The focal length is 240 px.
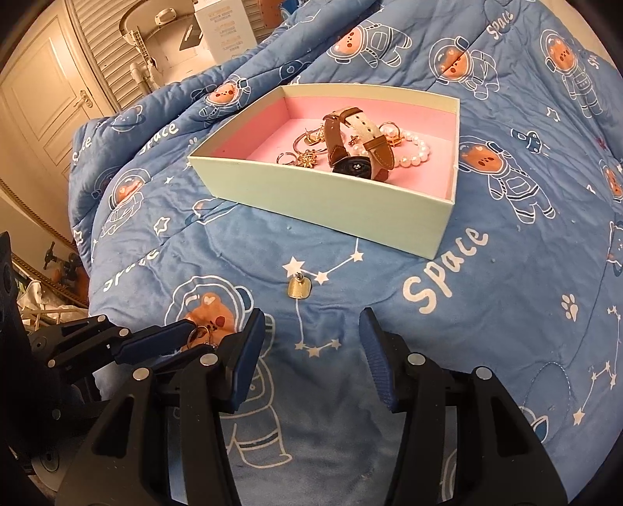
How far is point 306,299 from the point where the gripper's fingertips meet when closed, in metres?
0.011

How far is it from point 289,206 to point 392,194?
0.076m

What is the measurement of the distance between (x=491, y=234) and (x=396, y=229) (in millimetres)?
75

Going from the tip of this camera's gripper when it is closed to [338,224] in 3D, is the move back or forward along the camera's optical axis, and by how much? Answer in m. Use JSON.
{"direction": "forward", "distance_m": 0.022}

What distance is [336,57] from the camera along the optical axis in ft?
0.803

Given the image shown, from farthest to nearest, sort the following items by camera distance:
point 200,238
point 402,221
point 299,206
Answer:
1. point 200,238
2. point 299,206
3. point 402,221

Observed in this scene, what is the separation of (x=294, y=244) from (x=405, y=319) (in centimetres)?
8.4

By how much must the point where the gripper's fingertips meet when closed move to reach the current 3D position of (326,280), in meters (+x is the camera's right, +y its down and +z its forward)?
(0.008, -0.019, 0.011)

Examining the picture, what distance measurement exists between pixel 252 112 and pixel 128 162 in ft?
0.776

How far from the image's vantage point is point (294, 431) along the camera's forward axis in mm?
93

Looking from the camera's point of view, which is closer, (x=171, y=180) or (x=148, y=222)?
(x=148, y=222)

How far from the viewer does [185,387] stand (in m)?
0.060

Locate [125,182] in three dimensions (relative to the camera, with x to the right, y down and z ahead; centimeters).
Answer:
(-25.3, -9.4, 24.5)

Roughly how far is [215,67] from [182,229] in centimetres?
29.6

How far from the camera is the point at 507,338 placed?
0.305 feet

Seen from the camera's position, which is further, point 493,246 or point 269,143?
point 269,143

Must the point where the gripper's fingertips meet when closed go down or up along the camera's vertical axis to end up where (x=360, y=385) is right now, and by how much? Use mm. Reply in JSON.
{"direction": "down", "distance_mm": 30}

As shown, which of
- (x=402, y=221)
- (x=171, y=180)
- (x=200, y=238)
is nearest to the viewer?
(x=402, y=221)

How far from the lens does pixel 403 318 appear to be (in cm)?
11.7

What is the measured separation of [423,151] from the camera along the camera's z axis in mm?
181

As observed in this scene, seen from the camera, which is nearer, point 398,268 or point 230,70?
point 398,268

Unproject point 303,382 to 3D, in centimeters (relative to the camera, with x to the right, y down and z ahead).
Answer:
(-0.4, 6.7, 10.9)

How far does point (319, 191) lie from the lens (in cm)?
13.3

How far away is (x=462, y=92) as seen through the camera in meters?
0.213

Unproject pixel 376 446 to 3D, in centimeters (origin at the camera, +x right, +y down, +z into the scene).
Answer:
(3.1, 9.4, 8.3)

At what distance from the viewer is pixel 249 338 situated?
3.65 inches

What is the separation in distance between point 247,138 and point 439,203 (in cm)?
20.4
